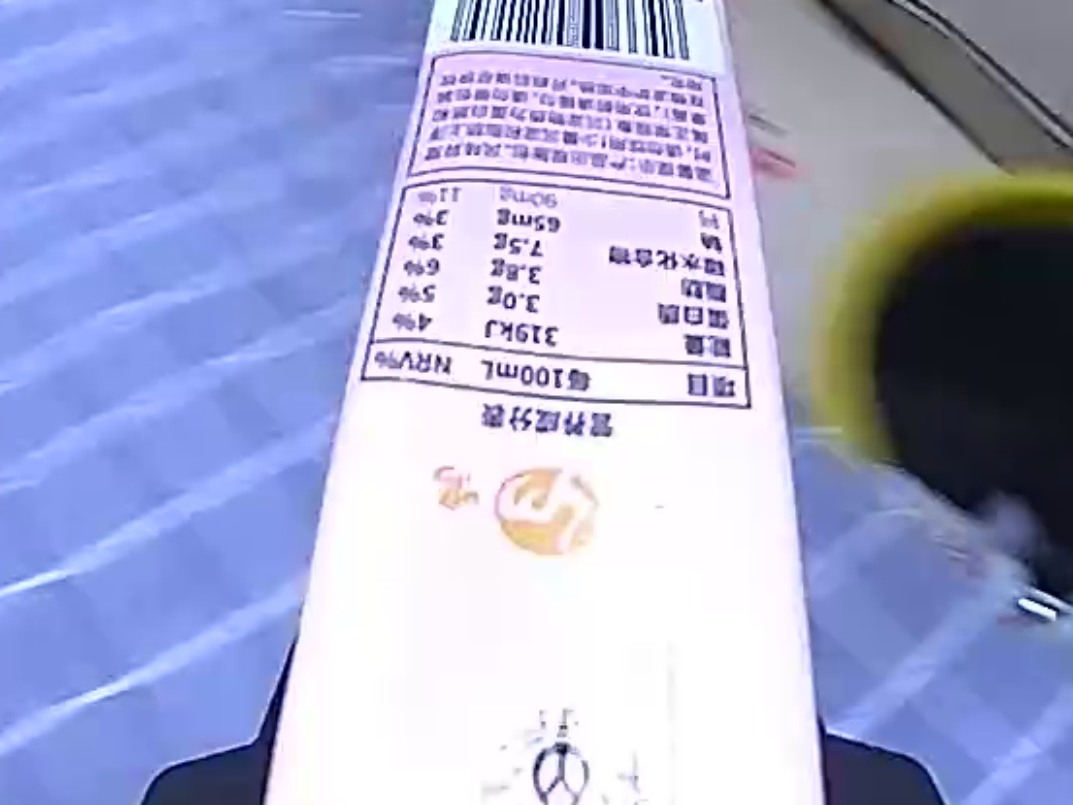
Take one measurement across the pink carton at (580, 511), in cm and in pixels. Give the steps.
Actual size ≈ 3.8 cm
Edges: (327, 489), (795, 531)
Size in the image = √((795 - 327)² + (531 - 489)²) = 470 px
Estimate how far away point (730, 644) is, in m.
0.088
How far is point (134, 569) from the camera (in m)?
0.222
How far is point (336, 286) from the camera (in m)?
0.278
